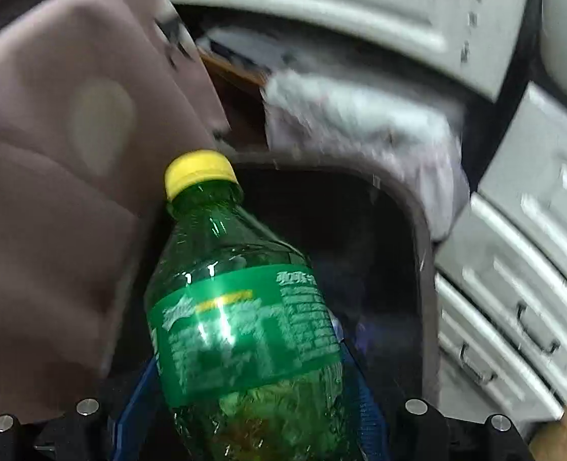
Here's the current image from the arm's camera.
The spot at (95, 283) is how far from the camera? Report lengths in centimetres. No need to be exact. The spot at (95, 283) sits about 18 centimetres away.
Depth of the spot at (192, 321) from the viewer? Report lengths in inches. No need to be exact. 3 inches or so.
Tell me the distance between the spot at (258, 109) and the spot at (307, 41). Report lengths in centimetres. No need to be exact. Approximately 19 centimetres.
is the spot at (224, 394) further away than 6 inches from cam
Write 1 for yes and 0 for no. 0
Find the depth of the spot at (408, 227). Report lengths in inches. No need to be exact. 8 inches or so.
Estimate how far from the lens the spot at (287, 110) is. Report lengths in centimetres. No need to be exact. Approximately 51 centimetres.
